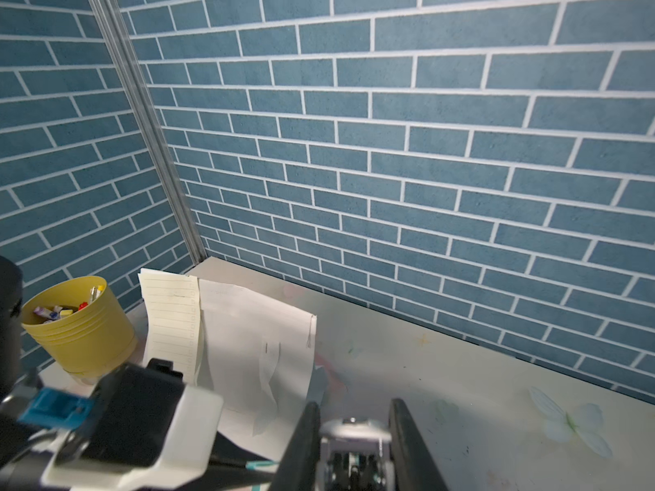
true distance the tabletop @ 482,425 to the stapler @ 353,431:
18.1in
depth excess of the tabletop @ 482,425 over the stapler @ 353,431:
13.0in
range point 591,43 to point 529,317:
15.1in
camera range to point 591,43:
11.4in
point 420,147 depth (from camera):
17.1in
